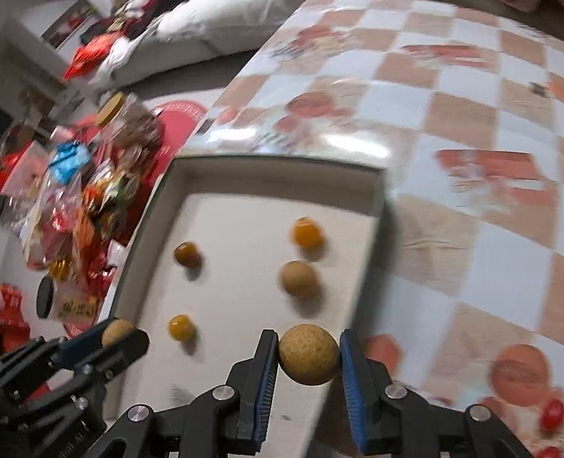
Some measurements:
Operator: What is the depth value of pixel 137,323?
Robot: 248 mm
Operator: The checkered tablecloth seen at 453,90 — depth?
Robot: 219 mm
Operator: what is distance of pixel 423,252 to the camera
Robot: 177 mm
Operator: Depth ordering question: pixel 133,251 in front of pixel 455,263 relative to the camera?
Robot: No
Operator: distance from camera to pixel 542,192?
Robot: 152 mm
